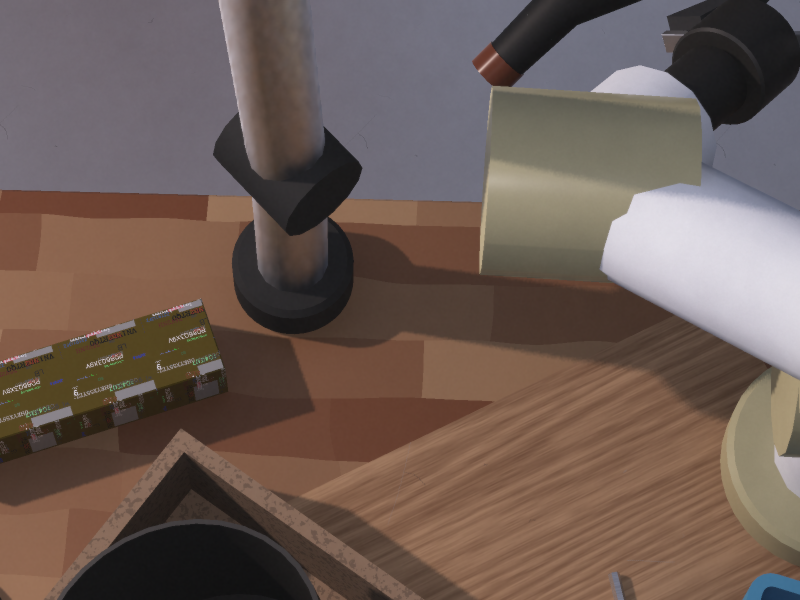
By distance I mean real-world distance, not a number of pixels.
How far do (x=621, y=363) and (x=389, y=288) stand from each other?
6.13 inches

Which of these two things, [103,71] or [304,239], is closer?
[304,239]

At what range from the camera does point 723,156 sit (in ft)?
7.444

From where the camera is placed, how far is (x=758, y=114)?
228.6 cm

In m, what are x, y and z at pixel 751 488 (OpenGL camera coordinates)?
(0.213, -0.114, -1.480)

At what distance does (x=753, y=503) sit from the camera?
1.476m

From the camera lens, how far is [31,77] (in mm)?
2285

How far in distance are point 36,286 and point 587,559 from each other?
391 millimetres

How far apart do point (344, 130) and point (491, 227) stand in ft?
3.253

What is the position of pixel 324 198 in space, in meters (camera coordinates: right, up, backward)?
(-0.043, 0.058, -1.391)

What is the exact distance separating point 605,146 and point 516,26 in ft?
0.901

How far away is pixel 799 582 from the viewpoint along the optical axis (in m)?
1.420

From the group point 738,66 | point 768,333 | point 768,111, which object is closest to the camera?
point 768,333

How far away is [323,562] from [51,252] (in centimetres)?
28.7

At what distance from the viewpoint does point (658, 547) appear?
150.1cm

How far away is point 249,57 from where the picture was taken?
122.6 cm

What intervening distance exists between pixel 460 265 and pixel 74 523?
11.67 inches

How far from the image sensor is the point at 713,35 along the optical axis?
1.405 metres

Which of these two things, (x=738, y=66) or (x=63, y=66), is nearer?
(x=738, y=66)

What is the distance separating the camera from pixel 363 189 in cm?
224.8

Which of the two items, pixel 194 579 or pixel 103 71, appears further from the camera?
pixel 103 71

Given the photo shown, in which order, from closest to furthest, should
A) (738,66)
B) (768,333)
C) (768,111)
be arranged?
(768,333) → (738,66) → (768,111)

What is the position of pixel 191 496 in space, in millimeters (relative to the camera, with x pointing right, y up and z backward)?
(-129, -121, -1504)
